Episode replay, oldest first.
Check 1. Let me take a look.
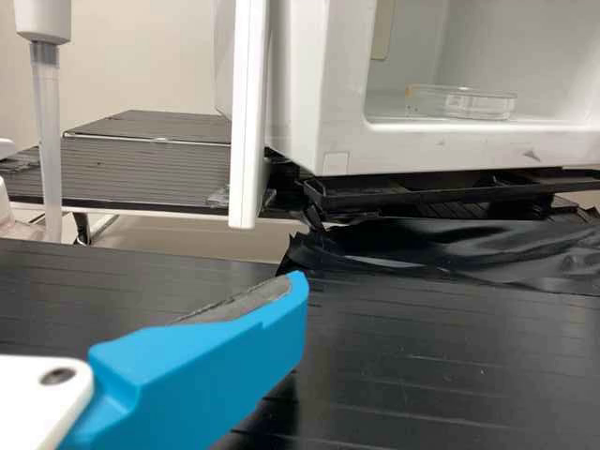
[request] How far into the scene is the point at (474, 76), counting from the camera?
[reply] approximately 0.507 metres
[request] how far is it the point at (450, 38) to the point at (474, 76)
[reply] approximately 0.076 metres
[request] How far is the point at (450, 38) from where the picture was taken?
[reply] approximately 0.547 metres
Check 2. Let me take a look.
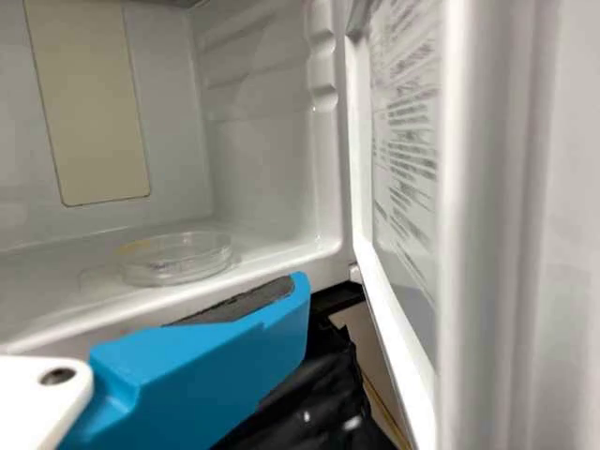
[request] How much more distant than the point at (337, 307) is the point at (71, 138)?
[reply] approximately 0.081 metres
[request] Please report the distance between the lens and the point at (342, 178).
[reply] approximately 0.373 metres
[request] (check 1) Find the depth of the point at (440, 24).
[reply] approximately 0.553 metres
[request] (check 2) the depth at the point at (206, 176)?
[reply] approximately 0.558 metres
